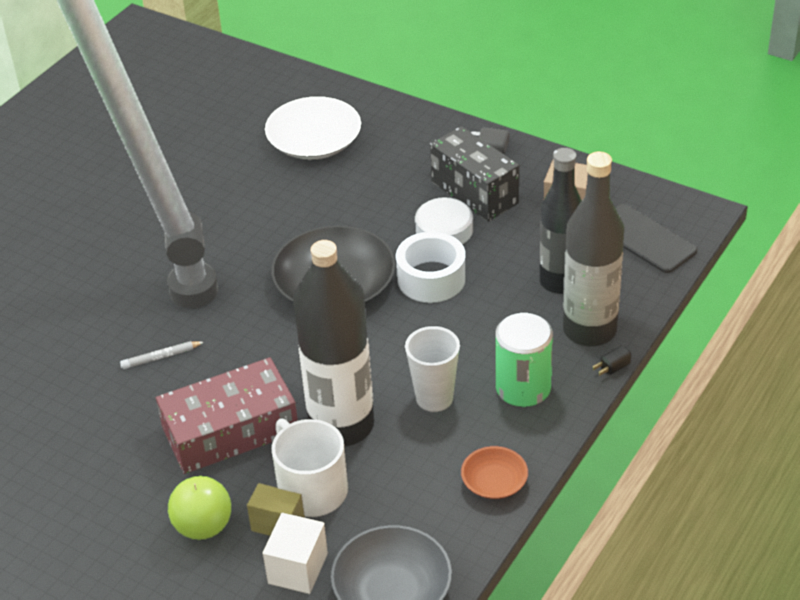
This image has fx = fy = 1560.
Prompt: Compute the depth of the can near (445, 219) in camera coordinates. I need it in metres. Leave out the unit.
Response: 2.3

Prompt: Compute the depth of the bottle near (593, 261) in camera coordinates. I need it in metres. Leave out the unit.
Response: 2.1

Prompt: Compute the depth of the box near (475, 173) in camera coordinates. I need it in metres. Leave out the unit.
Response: 2.3

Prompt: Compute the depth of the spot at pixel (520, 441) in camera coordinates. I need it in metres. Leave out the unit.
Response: 2.0

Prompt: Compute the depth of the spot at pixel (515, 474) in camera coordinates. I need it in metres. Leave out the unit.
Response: 2.0

